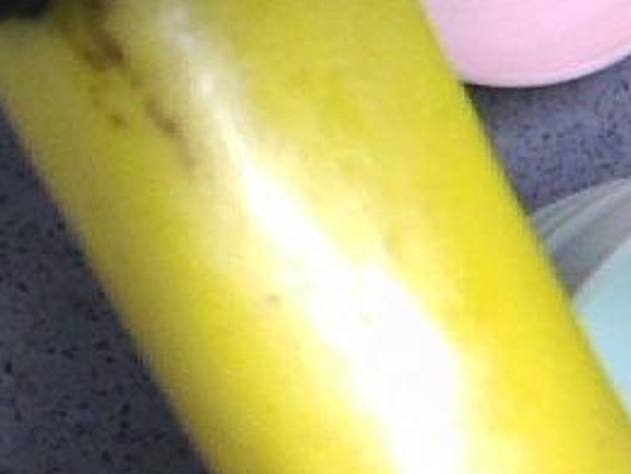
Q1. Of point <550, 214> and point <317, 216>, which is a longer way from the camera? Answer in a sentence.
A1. Point <550, 214> is deeper.

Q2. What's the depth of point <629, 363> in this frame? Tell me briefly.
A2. 33.4 cm, roughly.

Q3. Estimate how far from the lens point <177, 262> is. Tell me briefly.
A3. Looks like 10.7 cm.

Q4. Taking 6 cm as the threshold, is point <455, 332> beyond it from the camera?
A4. Yep.

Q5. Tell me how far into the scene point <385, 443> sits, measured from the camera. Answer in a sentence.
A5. It's roughly 10.5 cm from the lens.

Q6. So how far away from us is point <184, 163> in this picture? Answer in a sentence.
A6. Point <184, 163> sits about 10.5 cm away.

